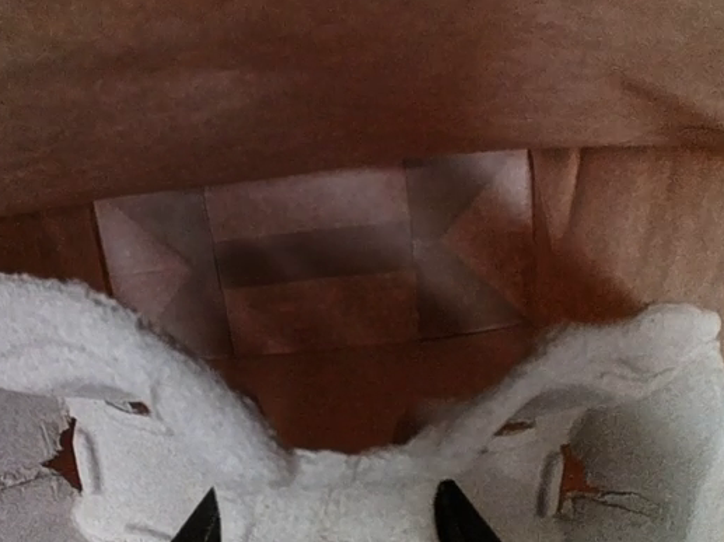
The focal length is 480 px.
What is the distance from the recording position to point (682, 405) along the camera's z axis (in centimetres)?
9.5

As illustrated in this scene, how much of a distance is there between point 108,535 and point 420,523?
0.291 feet

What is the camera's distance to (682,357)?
3.59 inches

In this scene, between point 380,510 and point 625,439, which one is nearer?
point 380,510

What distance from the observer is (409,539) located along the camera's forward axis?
70 millimetres

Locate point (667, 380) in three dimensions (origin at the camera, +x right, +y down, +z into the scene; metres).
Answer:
(0.070, 0.025, 0.094)

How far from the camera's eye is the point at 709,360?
3.68 inches

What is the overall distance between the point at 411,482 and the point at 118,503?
7.9cm

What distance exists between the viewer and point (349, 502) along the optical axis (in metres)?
0.073

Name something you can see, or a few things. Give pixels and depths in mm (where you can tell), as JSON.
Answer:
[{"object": "pale pulp cup carrier", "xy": [339, 481], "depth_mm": 75}, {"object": "brown paper bag", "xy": [339, 48]}, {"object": "tray", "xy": [311, 514], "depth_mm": 71}]

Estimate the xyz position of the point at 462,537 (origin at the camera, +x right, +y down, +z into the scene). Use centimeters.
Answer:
(1.7, 4.4, 7.1)

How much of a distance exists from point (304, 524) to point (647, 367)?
0.074m

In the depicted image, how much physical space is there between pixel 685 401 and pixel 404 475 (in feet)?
0.236

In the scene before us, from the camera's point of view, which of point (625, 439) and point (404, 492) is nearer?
point (404, 492)

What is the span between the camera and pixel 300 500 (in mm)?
72

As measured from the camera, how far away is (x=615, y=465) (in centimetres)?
10.9

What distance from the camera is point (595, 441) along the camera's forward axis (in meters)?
0.111
